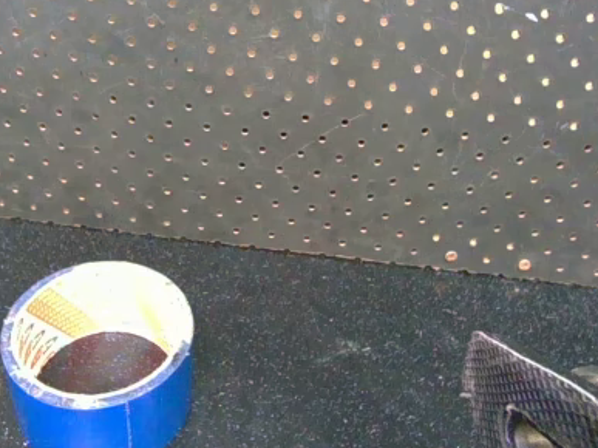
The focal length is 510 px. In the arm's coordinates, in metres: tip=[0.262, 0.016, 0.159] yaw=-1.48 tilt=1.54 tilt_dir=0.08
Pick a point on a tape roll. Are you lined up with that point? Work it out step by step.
Tape roll: at (105, 297)
Where the gripper would land if lowered vertically: below the picture
Offset right in the picture ≈ -0.065 m
Offset up in the picture ≈ 0.143 m
Picture right, in the arm's axes = (cos(yaw), sin(yaw)) = (cos(-1.48), sin(-1.48)) = (0.091, -0.996)
Picture up, in the arm's axes = (-sin(yaw), cos(yaw)) = (0.996, 0.091)
Move = offset right × picture right + offset up × picture up = -0.065 × (0.091, -0.996) + 0.143 × (0.996, 0.091) = (0.137, 0.078) m
New position = tip + move = (0.262, 0.016) + (0.137, 0.078) = (0.399, 0.094) m
Length of the move = √(0.137² + 0.078²) = 0.158 m
Lined up (within 0.02 m)? 0.158 ≥ 0.02, so no
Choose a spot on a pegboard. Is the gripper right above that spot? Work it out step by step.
Pegboard: at (408, 85)
Where the gripper would land if lowered vertically: below the picture
Offset right in the picture ≈ 0.108 m
Offset up in the picture ≈ 0.236 m
Picture right, in the arm's axes = (cos(yaw), sin(yaw)) = (cos(-1.48), sin(-1.48)) = (0.091, -0.996)
Picture up, in the arm's axes = (-sin(yaw), cos(yaw)) = (0.996, 0.091)
Move = offset right × picture right + offset up × picture up = 0.108 × (0.091, -0.996) + 0.236 × (0.996, 0.091) = (0.245, -0.086) m
New position = tip + move = (0.262, 0.016) + (0.245, -0.086) = (0.507, -0.070) m
Length of the move = √(0.245² + (-0.086)²) = 0.260 m
Lined up (within 0.02 m)? 0.260 ≥ 0.02, so no
